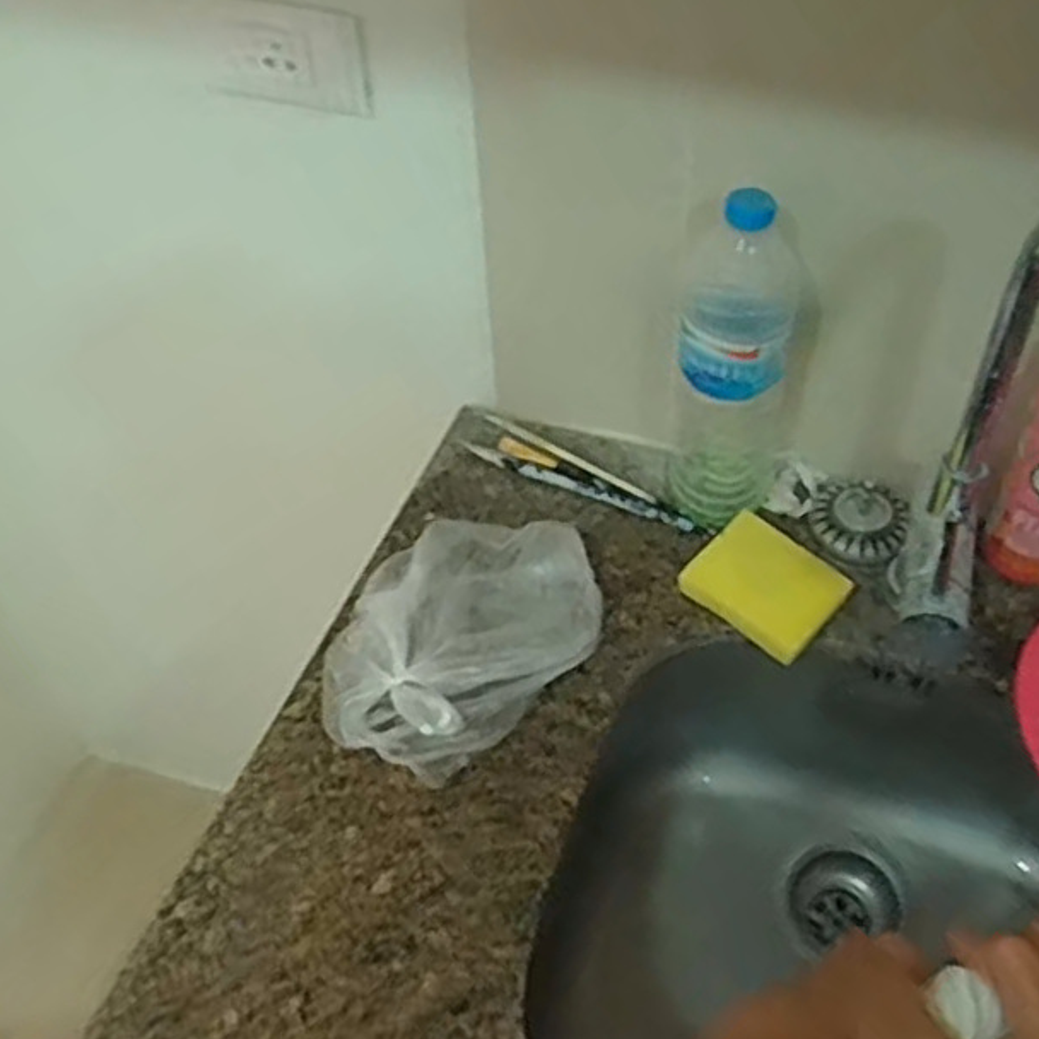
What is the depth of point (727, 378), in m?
0.72
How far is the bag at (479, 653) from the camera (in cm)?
71.8
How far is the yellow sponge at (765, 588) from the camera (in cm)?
75.5
